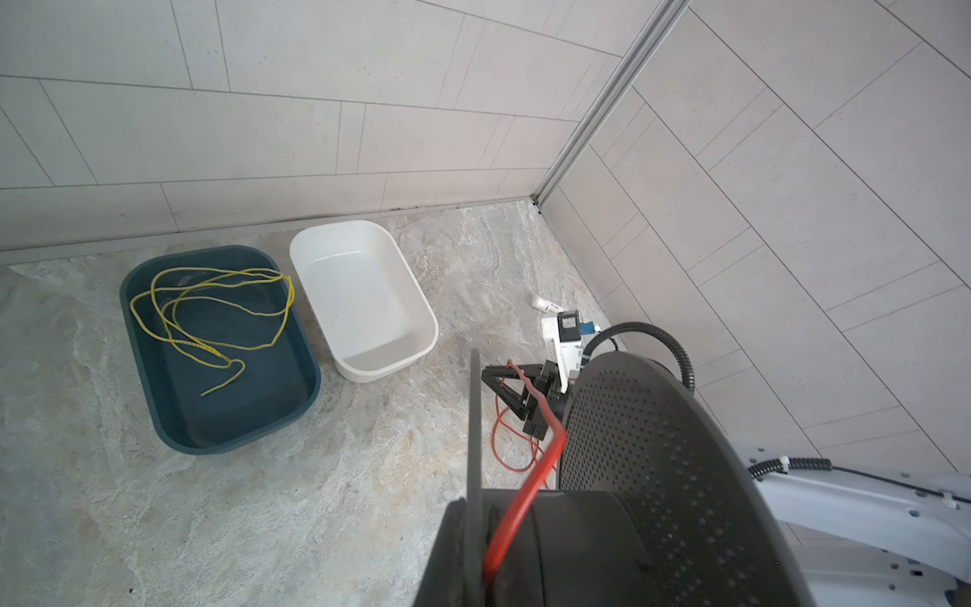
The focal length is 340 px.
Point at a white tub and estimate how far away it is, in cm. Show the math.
Position in the image: (376, 317)
Edges: (315, 315), (412, 273)
Size in pixels = sqrt((412 - 315)**2 + (315 - 273)**2) = 106 px
Actual size ~ 16.3 cm
Distance = focal length * actual size / size in pixels = 340 * 16.3 / 106 = 52.3 cm
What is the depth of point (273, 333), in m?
0.485
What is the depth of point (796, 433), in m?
0.639
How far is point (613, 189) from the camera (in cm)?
79.2
